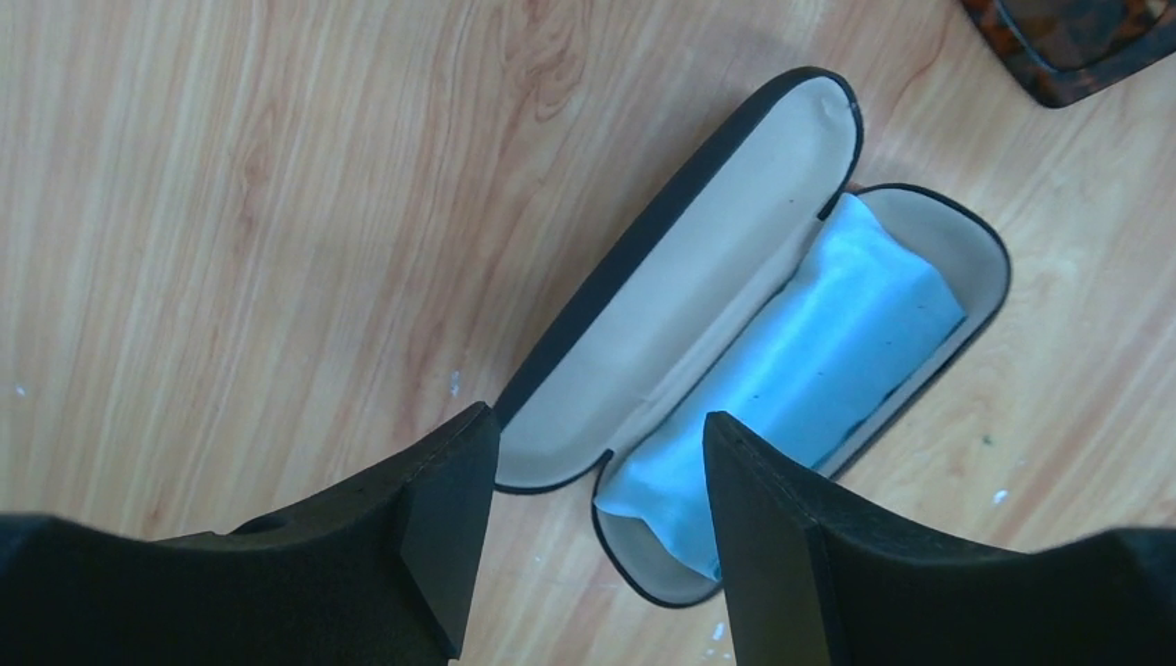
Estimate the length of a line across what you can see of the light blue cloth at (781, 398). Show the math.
Physical span ≈ 4.7 cm
Opposite edges: (725, 352), (838, 445)
Apparent span = √((838 - 725)² + (445 - 352)²) = 146 px
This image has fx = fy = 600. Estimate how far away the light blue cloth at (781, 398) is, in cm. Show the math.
Depth = focal length · physical span / apparent span = 600 · 4.7 / 146 = 19.3 cm
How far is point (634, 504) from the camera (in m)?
0.21
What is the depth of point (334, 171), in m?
0.20
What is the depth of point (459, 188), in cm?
20.5
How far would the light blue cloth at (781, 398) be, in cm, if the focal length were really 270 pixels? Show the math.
Depth = focal length · physical span / apparent span = 270 · 4.7 / 146 = 8.7 cm
